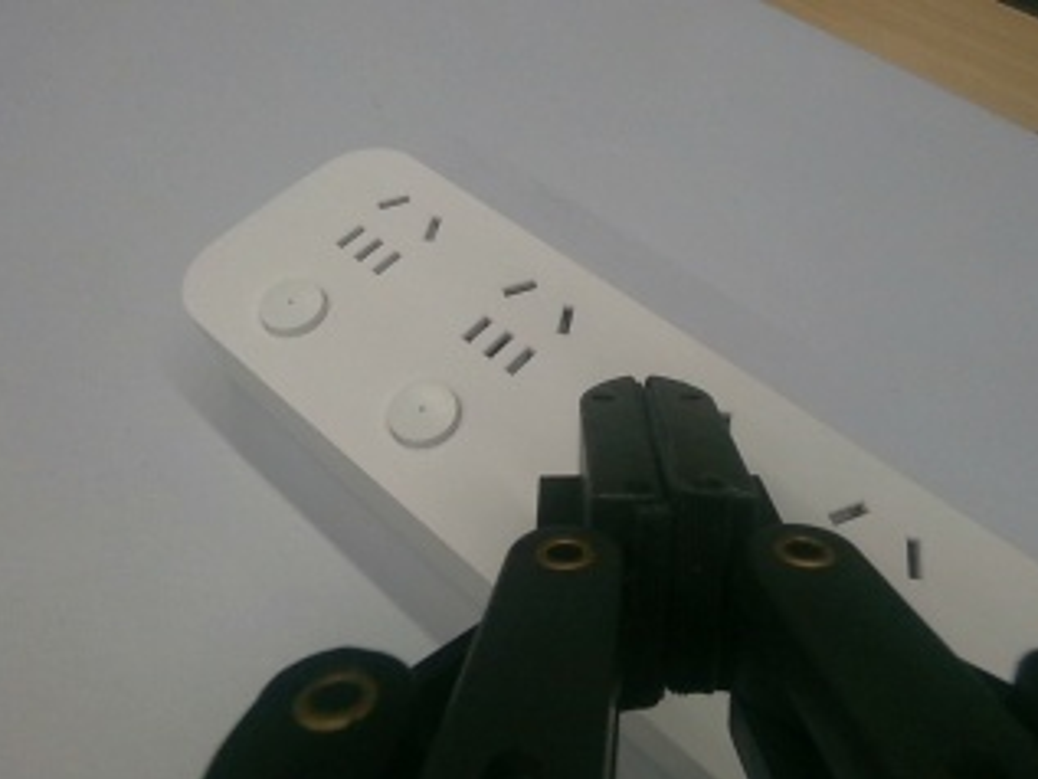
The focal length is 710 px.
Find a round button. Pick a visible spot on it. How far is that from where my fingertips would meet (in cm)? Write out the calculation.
Where the fingertips would meet: pixel (618, 433), depth ≈ 11.2 cm
Round button: pixel (424, 410), depth ≈ 14.3 cm
Forward = object depth - fingertip depth = 14.3 - 11.2 = 3.1 cm
Right of the fingertips ≈ -3.7 cm
Down from the fingertips ≈ -0.3 cm
Distance = √(forward² + right² + down²) = √(3.1² + (-3.7)² + (-0.3)²) = 4.8 cm
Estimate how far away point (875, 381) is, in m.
0.185
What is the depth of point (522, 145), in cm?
23.0
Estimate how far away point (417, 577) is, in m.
0.160
